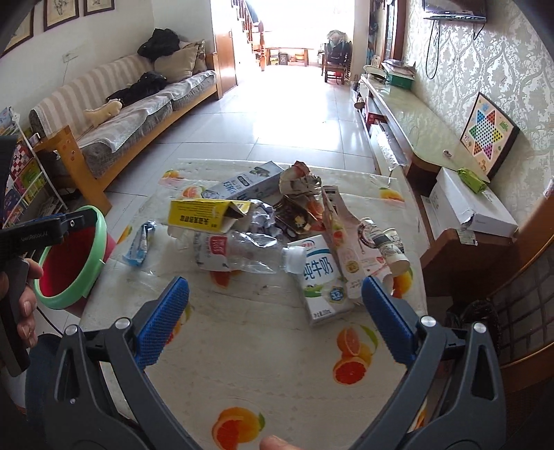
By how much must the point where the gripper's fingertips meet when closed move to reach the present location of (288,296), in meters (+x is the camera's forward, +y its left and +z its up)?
(0.137, -0.016, -0.069)

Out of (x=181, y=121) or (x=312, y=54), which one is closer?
(x=181, y=121)

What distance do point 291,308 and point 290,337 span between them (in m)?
0.039

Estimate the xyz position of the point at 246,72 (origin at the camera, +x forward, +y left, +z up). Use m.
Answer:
(2.782, 0.467, 2.278)

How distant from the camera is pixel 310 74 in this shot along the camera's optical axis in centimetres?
308.1

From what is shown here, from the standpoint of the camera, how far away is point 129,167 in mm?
1290

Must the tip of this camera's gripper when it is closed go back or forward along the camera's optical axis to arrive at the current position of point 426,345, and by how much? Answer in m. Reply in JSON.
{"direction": "back", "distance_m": 0.080}

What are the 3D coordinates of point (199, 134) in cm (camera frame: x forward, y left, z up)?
(154.1, 61.1, 65.7)

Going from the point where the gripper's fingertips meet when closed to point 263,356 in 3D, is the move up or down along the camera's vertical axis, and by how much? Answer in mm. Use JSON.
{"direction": "down", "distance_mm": 129}

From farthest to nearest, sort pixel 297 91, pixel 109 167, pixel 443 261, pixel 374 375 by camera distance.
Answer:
pixel 297 91
pixel 109 167
pixel 443 261
pixel 374 375

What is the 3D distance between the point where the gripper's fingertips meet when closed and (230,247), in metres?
0.122

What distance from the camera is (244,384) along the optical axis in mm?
189

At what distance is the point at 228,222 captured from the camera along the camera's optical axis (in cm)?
25.4

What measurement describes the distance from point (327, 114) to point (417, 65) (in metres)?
0.976

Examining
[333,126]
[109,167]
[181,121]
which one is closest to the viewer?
[109,167]

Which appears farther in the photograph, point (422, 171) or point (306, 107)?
point (306, 107)

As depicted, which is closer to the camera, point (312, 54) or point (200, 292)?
point (200, 292)

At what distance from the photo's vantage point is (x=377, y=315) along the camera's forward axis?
3.37 inches

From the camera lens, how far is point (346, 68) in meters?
2.465

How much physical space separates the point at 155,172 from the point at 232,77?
1971mm

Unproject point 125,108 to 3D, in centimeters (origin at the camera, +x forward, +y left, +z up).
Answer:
(119.2, 116.5, 84.4)

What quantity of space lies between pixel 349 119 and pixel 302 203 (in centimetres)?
169.2

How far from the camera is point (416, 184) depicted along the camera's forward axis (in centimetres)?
68.9

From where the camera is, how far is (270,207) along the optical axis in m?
0.320

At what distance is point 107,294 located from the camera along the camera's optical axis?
0.253 meters

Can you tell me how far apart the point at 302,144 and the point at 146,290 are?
1.319m

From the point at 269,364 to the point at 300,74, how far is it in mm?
3850
